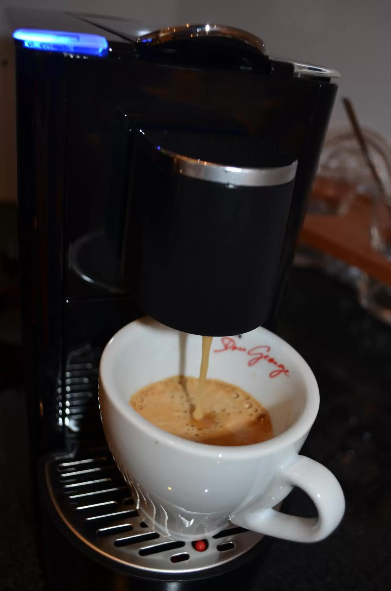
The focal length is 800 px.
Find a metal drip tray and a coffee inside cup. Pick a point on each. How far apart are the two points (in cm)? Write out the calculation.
Metal drip tray: at (123, 524), depth ≈ 36.2 cm
Coffee inside cup: at (217, 411), depth ≈ 37.1 cm
Gap across the image ≈ 6.6 cm
Depth gap = 37.1 - 36.2 = 0.9 cm
Total distance = √(gap across the image² + depth gap²) = √(6.6² + 0.9²) = 6.7 cm
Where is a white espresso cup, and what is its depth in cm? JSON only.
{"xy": [216, 470], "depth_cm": 30.9}
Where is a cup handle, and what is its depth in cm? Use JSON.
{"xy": [295, 524], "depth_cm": 34.2}
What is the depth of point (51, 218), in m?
0.328
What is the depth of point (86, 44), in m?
0.306
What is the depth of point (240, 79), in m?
0.329
